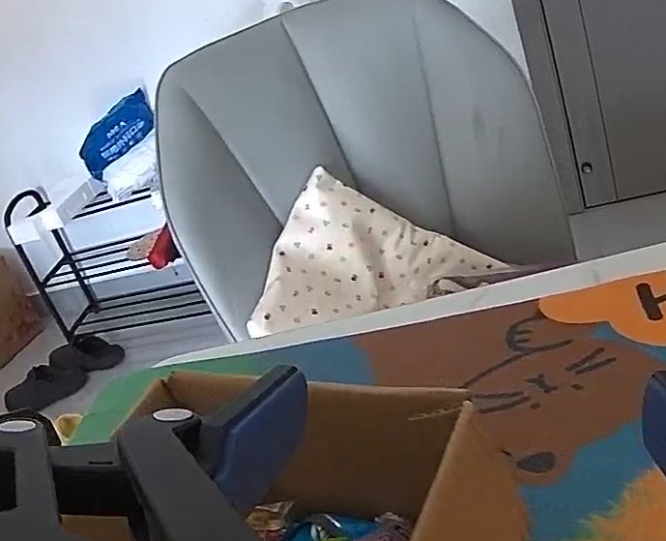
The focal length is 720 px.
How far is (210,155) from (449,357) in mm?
464

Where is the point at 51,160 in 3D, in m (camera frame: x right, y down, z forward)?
(-0.925, -0.334, 2.209)

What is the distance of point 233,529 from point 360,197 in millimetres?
792

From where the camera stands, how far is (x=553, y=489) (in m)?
0.32

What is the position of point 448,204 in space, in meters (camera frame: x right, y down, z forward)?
(0.145, -0.083, 0.907)

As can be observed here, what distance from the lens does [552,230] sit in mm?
874

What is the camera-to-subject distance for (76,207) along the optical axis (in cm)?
204.5

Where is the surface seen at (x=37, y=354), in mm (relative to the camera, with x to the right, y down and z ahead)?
(-1031, 300, 2348)

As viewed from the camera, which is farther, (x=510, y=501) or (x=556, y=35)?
(x=556, y=35)

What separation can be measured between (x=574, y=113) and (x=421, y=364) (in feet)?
5.04

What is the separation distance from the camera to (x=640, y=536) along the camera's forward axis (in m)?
0.28

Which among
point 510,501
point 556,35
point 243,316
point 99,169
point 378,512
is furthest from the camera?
point 99,169

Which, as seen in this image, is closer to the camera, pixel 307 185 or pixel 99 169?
pixel 307 185

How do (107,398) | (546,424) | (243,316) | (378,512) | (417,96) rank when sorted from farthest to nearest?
1. (417,96)
2. (243,316)
3. (107,398)
4. (546,424)
5. (378,512)

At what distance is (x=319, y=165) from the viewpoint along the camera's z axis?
2.858 feet

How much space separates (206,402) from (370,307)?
1.709 feet

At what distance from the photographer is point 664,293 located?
1.344 ft

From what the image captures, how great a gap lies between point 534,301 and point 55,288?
218.9 centimetres

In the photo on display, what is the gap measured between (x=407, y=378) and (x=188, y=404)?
156mm

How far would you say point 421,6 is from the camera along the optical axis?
857 mm

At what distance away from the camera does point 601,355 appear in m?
0.39

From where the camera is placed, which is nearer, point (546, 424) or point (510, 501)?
point (510, 501)

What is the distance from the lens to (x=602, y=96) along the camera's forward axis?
1747 mm
